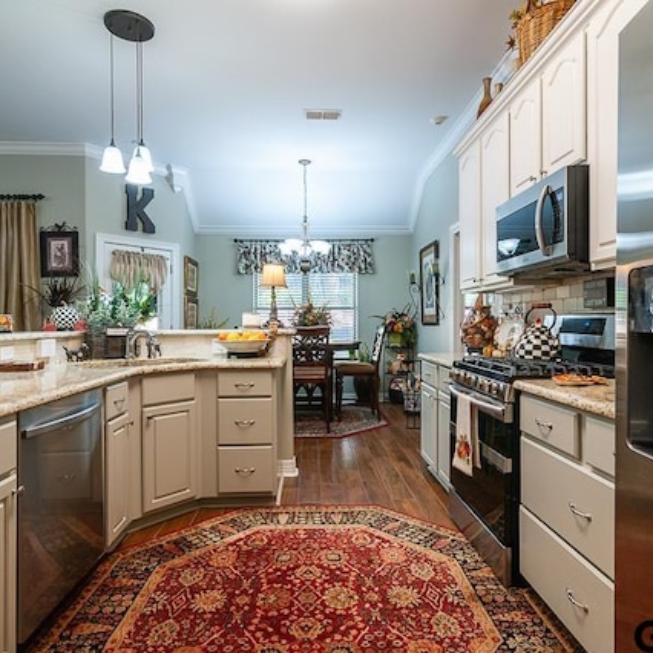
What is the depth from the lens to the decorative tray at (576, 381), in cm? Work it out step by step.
Opposite edges: (552, 379), (608, 379)
True size parallel to the image plane ≈ 21.2 cm
Apparent size = 608 − 552 = 56 px
Focal length ≈ 470 px
Distance = focal length × true size ÷ apparent size = 470 × 21.2 ÷ 56 = 177.9 cm
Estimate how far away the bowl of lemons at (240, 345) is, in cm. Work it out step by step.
Opposite edges: (215, 342), (272, 340)
True size parallel to the image plane ≈ 38.0 cm
Apparent size = √((272 − 215)² + (342 − 340)²) = 57 px
Distance = focal length × true size ÷ apparent size = 470 × 38.0 ÷ 57 = 313.3 cm
